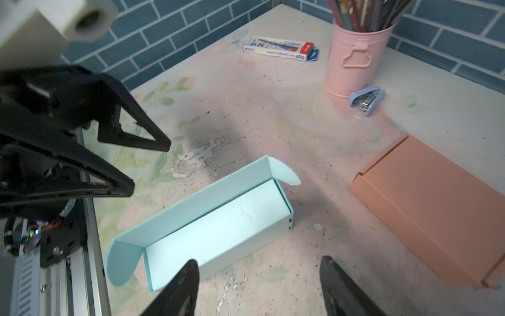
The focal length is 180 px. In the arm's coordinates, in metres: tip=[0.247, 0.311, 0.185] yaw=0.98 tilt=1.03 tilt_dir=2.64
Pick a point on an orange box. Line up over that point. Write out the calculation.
Orange box: at (439, 207)
Going straight down, the gripper lands at: (275, 277)
Offset right in the image ≈ 0.202 m
Offset up in the image ≈ 0.062 m
Image right, in the arm's axes = (cos(yaw), sin(yaw)) = (cos(0.98), sin(0.98)) = (0.557, 0.830)
Image up, in the arm's axes = (-sin(yaw), cos(yaw)) = (-0.830, 0.557)
Move = offset right · image right + offset up · image up = 0.202 · (0.557, 0.830) + 0.062 · (-0.830, 0.557) = (0.061, 0.202) m
Target = tip + move = (0.247, 0.311) + (0.061, 0.202) = (0.308, 0.513) m
Distance to move = √(0.061² + 0.202²) = 0.211 m
Already lined up (within 0.02 m)? 0.211 ≥ 0.02, so no
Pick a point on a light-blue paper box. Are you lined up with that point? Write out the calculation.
Light-blue paper box: at (237, 215)
Going straight down, the gripper lands at: (275, 277)
Offset right in the image ≈ -0.027 m
Offset up in the image ≈ 0.048 m
Image right, in the arm's axes = (cos(yaw), sin(yaw)) = (cos(0.98), sin(0.98)) = (0.557, 0.830)
Image up, in the arm's axes = (-sin(yaw), cos(yaw)) = (-0.830, 0.557)
Move = offset right · image right + offset up · image up = -0.027 · (0.557, 0.830) + 0.048 · (-0.830, 0.557) = (-0.055, 0.004) m
Target = tip + move = (0.247, 0.311) + (-0.055, 0.004) = (0.192, 0.315) m
Distance to move = √((-0.055)² + 0.004²) = 0.055 m
Lined up (within 0.02 m)? 0.055 ≥ 0.02, so no
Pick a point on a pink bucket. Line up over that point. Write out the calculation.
Pink bucket: at (356, 50)
Going straight down, the gripper lands at: (275, 277)
Offset right in the image ≈ 0.159 m
Offset up in the image ≈ 0.293 m
Image right, in the arm's axes = (cos(yaw), sin(yaw)) = (cos(0.98), sin(0.98)) = (0.557, 0.830)
Image up, in the arm's axes = (-sin(yaw), cos(yaw)) = (-0.830, 0.557)
Move = offset right · image right + offset up · image up = 0.159 · (0.557, 0.830) + 0.293 · (-0.830, 0.557) = (-0.155, 0.295) m
Target = tip + move = (0.247, 0.311) + (-0.155, 0.295) = (0.092, 0.606) m
Distance to move = √((-0.155)² + 0.295²) = 0.333 m
Already lined up (within 0.02 m)? 0.333 ≥ 0.02, so no
